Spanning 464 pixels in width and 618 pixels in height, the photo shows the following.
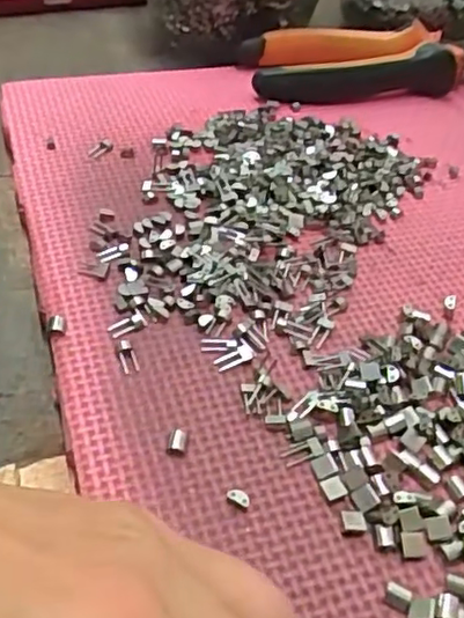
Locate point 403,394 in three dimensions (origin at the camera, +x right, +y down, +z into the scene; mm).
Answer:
(55, 27, 238)

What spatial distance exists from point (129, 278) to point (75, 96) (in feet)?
0.465

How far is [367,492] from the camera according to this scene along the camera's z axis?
211mm

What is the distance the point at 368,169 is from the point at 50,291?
15.7cm

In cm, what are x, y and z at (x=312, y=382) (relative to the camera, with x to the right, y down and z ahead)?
(2.7, 2.4, 23.9)

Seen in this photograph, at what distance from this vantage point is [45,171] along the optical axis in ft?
1.014

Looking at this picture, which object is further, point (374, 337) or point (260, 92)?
point (260, 92)

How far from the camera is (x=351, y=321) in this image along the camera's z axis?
263 mm

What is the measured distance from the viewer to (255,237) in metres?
0.284

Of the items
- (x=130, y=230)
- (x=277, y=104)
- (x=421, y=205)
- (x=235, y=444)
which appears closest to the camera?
(x=235, y=444)

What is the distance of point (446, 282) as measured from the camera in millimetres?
284

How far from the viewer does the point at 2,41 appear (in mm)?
425

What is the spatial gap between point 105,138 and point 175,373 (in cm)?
13.9

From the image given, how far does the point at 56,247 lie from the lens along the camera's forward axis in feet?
0.907

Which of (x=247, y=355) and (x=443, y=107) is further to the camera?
(x=443, y=107)

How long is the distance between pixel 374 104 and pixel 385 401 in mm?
204

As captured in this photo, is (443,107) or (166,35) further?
(166,35)

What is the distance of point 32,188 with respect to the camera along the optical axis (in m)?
0.304

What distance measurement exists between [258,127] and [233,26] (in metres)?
0.099

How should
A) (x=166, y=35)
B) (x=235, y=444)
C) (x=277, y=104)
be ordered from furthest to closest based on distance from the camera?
1. (x=166, y=35)
2. (x=277, y=104)
3. (x=235, y=444)

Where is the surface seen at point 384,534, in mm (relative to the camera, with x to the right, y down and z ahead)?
(42, 61, 204)

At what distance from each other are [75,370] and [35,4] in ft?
1.045

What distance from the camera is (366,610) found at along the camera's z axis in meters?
0.191
